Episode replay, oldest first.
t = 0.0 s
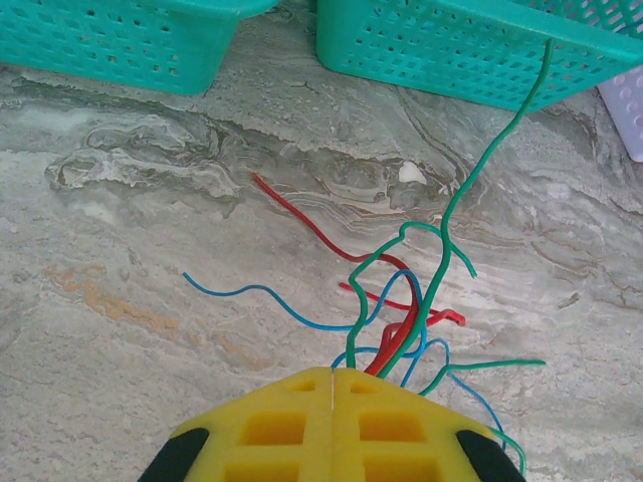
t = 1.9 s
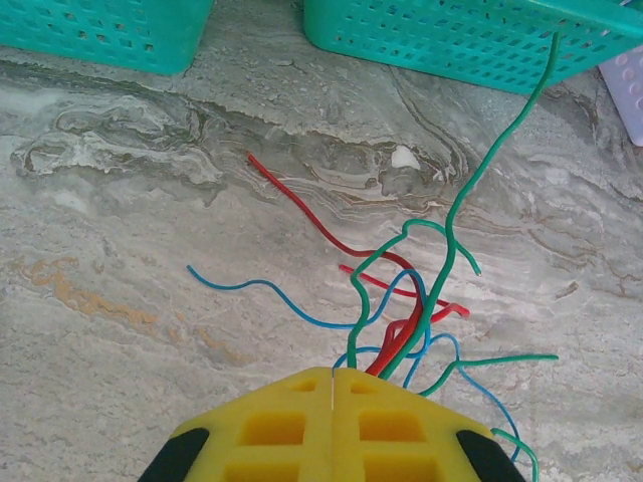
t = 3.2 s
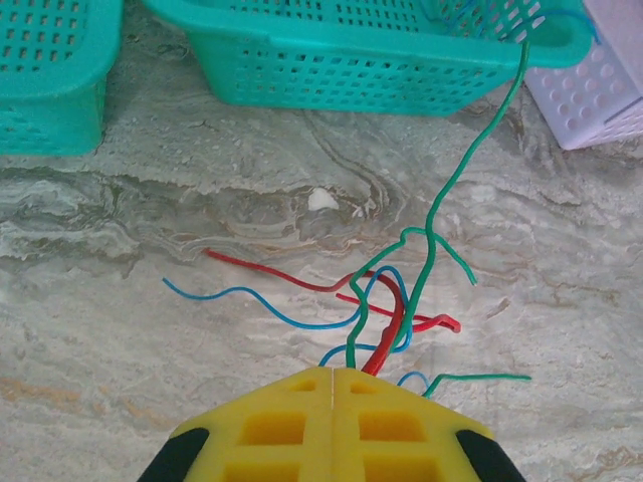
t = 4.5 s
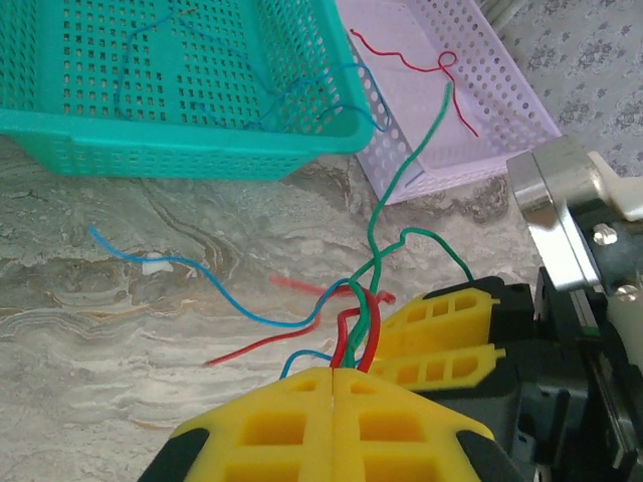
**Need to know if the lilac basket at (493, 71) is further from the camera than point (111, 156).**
Yes.

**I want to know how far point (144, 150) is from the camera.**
26.0 cm.

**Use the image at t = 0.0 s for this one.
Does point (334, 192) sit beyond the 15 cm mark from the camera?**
Yes.

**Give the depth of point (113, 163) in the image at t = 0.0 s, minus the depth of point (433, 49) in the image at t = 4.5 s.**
-35.2 cm.

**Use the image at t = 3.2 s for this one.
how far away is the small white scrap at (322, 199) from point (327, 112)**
7.6 cm.

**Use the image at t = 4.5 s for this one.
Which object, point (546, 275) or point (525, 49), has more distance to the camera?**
Point (525, 49).

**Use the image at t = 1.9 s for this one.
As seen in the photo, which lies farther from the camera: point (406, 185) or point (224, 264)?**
Point (406, 185).

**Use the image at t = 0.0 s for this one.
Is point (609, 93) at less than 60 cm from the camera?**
Yes.

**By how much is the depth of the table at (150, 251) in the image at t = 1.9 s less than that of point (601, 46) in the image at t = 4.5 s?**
38.9 cm.

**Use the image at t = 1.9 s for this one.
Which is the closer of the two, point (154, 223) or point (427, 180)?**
Point (154, 223).

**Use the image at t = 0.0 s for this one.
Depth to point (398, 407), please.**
7.1 cm.

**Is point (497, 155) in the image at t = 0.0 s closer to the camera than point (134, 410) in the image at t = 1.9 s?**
No.

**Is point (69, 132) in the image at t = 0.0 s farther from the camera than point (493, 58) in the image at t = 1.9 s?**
No.

